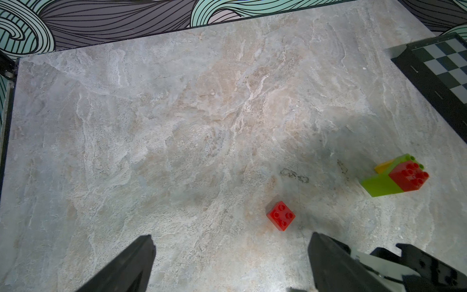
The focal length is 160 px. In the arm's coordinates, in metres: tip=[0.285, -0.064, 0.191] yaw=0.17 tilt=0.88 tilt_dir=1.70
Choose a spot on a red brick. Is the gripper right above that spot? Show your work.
Red brick: pixel (281, 215)
Going straight down, the gripper lands at: (225, 230)
Error right in the image ~ 0.091 m
Error up in the image ~ 0.021 m
Image right, in the arm's axes = (cos(yaw), sin(yaw)) = (cos(0.17), sin(0.17)) = (0.986, 0.169)
Image up, in the arm's axes = (-sin(yaw), cos(yaw)) = (-0.169, 0.986)
Move = error right * image right + error up * image up = 0.091 * (0.986, 0.169) + 0.021 * (-0.169, 0.986) = (0.086, 0.036) m
New position = tip + move = (0.285, -0.064) + (0.086, 0.036) = (0.371, -0.028) m
Distance to move = sqrt(0.086**2 + 0.036**2) = 0.093 m
Lined up (within 0.02 m)? 0.093 >= 0.02, so no
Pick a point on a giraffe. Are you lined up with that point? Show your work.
Giraffe: pixel (394, 177)
Going straight down, the gripper lands at: (225, 230)
Error right in the image ~ 0.264 m
Error up in the image ~ 0.072 m
Image right, in the arm's axes = (cos(yaw), sin(yaw)) = (cos(0.17), sin(0.17)) = (0.986, 0.169)
Image up, in the arm's axes = (-sin(yaw), cos(yaw)) = (-0.169, 0.986)
Move = error right * image right + error up * image up = 0.264 * (0.986, 0.169) + 0.072 * (-0.169, 0.986) = (0.248, 0.116) m
New position = tip + move = (0.285, -0.064) + (0.248, 0.116) = (0.533, 0.052) m
Distance to move = sqrt(0.248**2 + 0.116**2) = 0.274 m
Lined up (within 0.02 m)? 0.274 >= 0.02, so no
